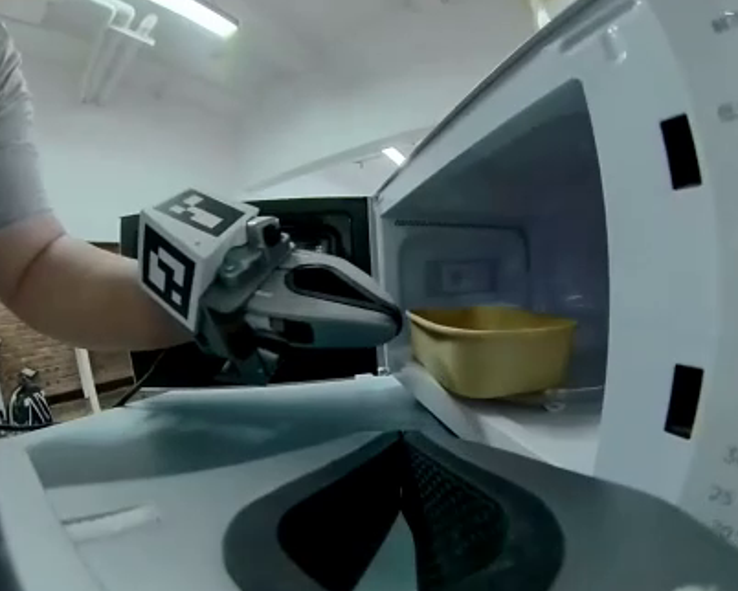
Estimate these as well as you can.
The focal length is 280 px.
Query: Tell me the distance between the camera and pixel 292,189. Measure in meters. Leave out the unit.
Result: 4.30
Query: Camera-to-pixel 511,116 range (meters)? Leave out the unit.
Result: 0.13
Query: Tell me by how much pixel 406,94 is farther from the camera than pixel 223,325. Measure in meters. Leave out the unit.
Result: 2.06
Query: Does pixel 379,50 appear closer to the camera than pixel 316,103 in this picture?
Result: Yes
Query: Distance of pixel 553,66 relative to pixel 406,94 (meters)? Leave out the unit.
Result: 2.78
